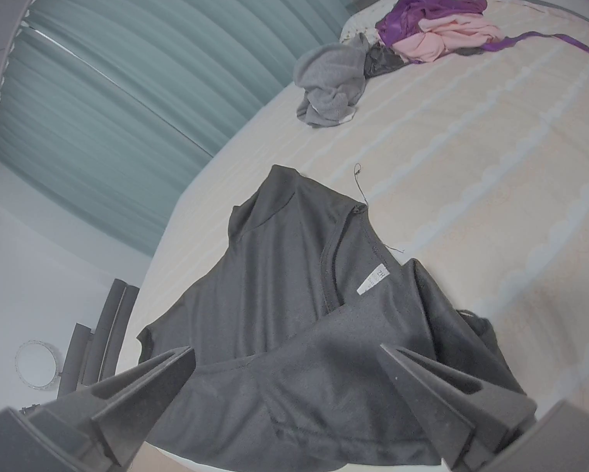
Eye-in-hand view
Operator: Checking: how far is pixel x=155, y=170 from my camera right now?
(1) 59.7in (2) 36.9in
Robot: (1) 59.7in
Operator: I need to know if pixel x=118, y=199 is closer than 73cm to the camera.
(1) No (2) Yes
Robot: (1) No
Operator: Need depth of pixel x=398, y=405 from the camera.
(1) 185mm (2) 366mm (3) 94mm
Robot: (3) 94mm
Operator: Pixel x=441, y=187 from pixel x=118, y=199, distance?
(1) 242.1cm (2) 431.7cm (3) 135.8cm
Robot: (1) 242.1cm
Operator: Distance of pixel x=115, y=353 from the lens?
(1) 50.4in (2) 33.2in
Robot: (1) 50.4in
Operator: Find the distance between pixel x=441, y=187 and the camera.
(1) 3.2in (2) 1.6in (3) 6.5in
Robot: (3) 6.5in
